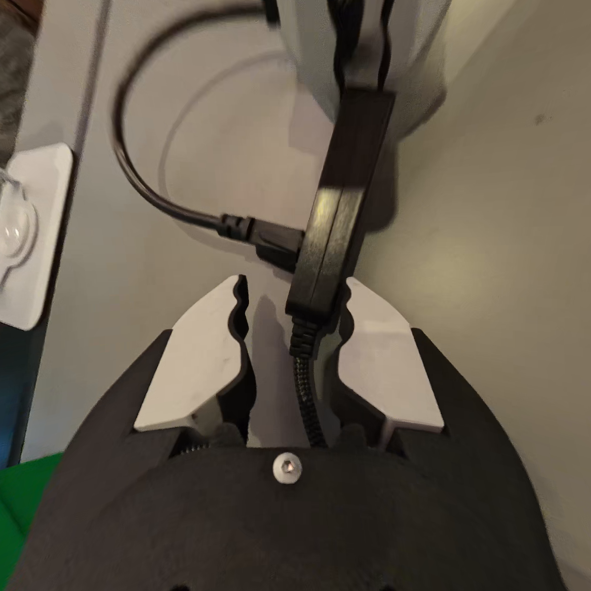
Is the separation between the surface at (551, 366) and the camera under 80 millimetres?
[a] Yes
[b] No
[b] No
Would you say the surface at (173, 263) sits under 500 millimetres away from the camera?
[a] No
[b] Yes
[b] Yes
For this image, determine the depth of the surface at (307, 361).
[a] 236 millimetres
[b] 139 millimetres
[b] 139 millimetres
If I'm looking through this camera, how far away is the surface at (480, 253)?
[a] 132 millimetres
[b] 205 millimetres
[a] 132 millimetres
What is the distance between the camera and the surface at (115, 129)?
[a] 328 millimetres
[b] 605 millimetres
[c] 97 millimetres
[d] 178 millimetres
[d] 178 millimetres
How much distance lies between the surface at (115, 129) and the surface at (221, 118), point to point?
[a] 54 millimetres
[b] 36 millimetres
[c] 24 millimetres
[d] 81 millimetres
[d] 81 millimetres
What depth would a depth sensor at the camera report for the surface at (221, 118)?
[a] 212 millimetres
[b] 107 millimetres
[a] 212 millimetres
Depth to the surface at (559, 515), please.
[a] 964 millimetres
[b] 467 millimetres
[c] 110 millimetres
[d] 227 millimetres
[c] 110 millimetres
